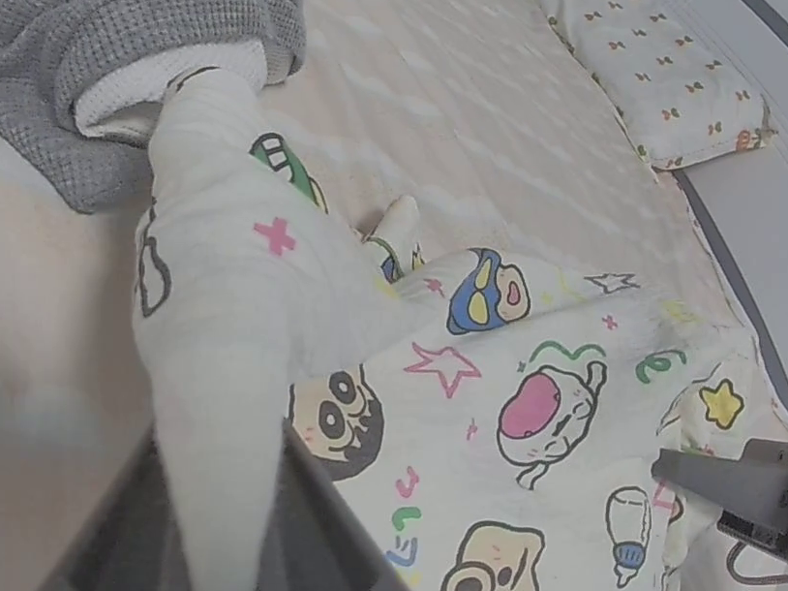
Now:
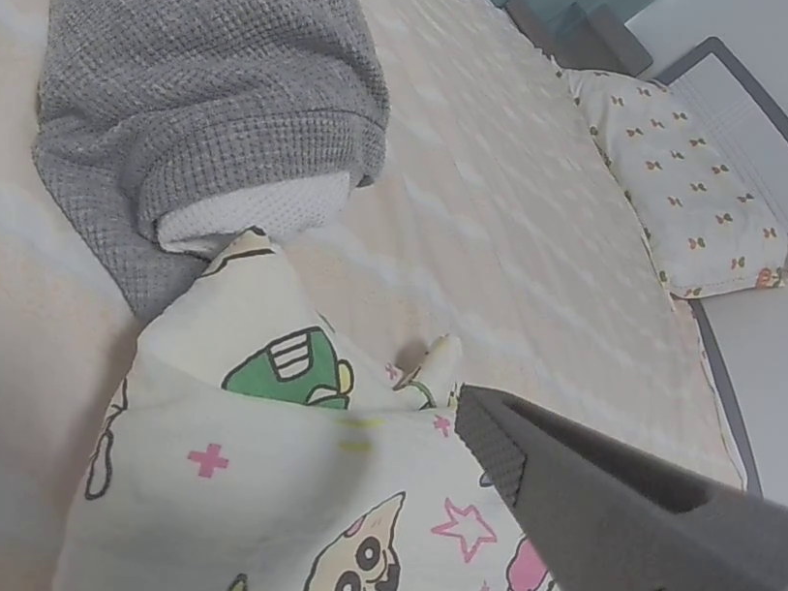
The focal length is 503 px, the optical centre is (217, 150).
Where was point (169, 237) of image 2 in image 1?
[87, 121]
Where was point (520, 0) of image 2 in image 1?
out of view
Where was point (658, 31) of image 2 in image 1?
out of view
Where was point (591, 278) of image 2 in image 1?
[562, 152]
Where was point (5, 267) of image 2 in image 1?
out of view
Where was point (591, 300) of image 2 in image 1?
[565, 172]
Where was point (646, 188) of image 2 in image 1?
[612, 68]
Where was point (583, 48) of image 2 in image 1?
out of view
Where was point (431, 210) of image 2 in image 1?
[375, 93]
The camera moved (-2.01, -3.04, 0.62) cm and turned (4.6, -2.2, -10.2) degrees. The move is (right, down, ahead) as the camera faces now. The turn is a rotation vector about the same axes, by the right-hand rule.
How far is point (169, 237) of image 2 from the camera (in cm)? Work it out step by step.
Match in image 1: (87, 121)
Lens distortion: small
Corrected for the turn = (87, 121) rotated by (-4.6, 2.2, 10.2) degrees = (111, 141)
Disparity in y = 141 - 237 = -96 px
Pixels from centre = 141 - 150 = -9 px
Depth = (focal length * move down - pixels from centre * move ahead) / disparity = (503 * (-3.04) - (-9) * 0.62) / (-96) = (-1529.12 - (-5.58)) / (-96) = -1523.54 / (-96) = 15.9 cm
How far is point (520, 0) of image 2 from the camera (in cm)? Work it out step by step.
Match in image 1: out of view, so can't triangulate
Depth ~ 148.6 cm
